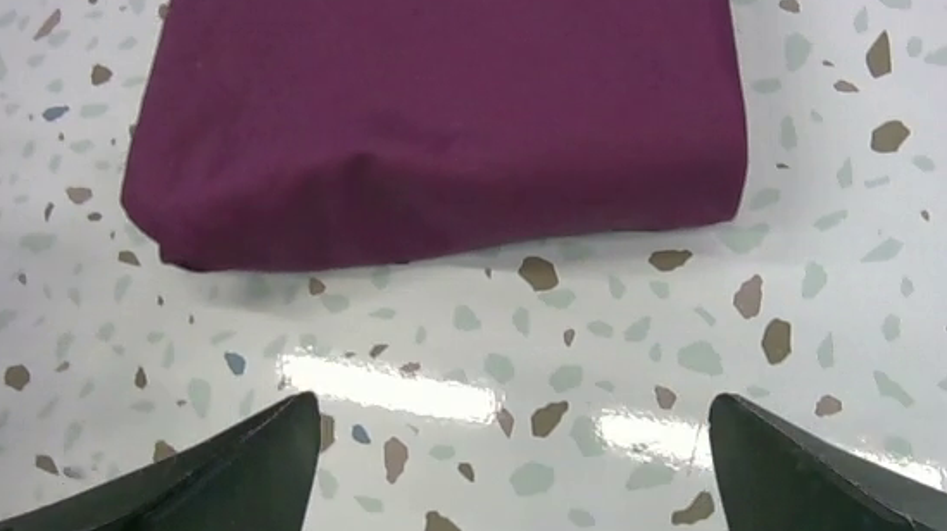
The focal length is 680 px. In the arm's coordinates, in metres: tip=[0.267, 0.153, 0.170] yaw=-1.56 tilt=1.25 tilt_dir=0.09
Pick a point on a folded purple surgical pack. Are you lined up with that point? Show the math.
Folded purple surgical pack: at (445, 78)
Where the gripper would land, going straight down: (600, 498)
Gap right in the picture ≈ -0.051 m
Gap up in the picture ≈ 0.170 m
Picture right, in the arm's axes = (cos(yaw), sin(yaw)) = (cos(-1.56), sin(-1.56)) = (0.011, -1.000)
Picture up, in the arm's axes = (-sin(yaw), cos(yaw)) = (1.000, 0.011)
Move = gap right · picture right + gap up · picture up = -0.051 · (0.011, -1.000) + 0.170 · (1.000, 0.011) = (0.169, 0.053) m
Goal = tip + move = (0.267, 0.153) + (0.169, 0.053) = (0.436, 0.206) m
Distance to move = √(0.169² + 0.053²) = 0.177 m
Lined up (within 0.02 m)? 0.177 ≥ 0.02, so no
